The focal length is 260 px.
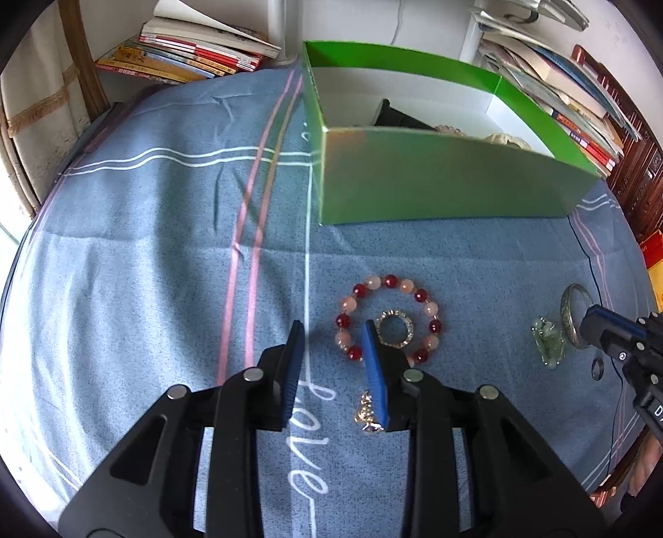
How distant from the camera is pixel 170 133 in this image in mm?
214

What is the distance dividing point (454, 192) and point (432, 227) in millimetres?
32

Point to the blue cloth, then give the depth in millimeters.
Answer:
(124, 248), 147 millimeters

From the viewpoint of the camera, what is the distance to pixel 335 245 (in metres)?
0.158

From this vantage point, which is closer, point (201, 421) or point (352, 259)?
point (201, 421)

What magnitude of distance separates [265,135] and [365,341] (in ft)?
0.641

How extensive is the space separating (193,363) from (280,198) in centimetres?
12.3

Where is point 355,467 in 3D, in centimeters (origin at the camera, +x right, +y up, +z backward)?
(1.2, -10.3, -9.7)

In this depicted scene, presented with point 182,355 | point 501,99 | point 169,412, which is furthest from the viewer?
point 501,99

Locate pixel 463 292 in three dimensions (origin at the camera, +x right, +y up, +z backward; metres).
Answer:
(0.084, -0.019, -0.146)

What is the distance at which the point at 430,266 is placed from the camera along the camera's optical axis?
0.154 meters

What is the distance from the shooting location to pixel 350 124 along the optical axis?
8.78 inches

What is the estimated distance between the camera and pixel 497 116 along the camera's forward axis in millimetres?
259

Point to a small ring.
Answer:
[597,368]

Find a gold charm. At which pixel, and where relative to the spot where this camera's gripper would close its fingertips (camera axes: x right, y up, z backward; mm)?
(367, 414), offset (18, -41, 20)

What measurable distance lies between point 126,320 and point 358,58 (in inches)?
12.77

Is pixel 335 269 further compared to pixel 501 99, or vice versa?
pixel 501 99

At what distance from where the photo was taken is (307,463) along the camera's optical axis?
0.317 feet

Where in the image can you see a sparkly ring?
(395,329)

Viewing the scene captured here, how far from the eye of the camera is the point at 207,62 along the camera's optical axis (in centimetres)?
25.5

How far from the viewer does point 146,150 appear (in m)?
0.199

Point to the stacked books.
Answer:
[187, 54]
